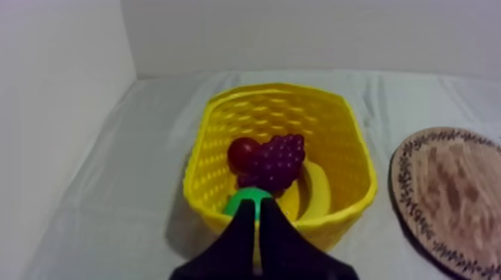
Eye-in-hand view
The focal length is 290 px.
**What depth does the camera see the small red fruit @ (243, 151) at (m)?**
Approximately 0.405m.

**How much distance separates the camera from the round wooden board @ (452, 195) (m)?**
Approximately 0.357m.

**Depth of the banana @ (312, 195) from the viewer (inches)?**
I'd estimate 13.3in.

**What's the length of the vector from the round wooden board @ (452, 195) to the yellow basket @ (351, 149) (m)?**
Around 0.205m, point to point.

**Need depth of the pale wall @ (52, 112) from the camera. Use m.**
0.405m, roughly.

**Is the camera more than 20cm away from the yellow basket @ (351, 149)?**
Yes

